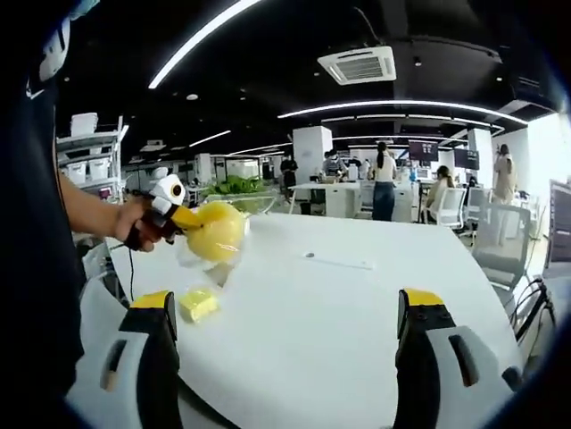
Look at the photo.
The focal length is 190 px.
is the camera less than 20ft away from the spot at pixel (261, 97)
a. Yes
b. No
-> a.
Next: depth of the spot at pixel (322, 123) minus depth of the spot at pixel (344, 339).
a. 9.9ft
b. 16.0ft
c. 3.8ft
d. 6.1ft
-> b.
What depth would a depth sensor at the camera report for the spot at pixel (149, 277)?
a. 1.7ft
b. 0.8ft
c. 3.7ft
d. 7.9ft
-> a.
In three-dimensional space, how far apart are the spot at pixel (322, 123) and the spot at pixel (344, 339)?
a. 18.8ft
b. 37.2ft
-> a.
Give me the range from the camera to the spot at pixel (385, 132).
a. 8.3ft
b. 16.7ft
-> b.
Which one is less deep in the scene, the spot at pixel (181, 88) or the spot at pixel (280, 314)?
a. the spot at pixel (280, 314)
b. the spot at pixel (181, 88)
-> a.
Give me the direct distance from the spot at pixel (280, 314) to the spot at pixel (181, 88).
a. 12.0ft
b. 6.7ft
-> a.
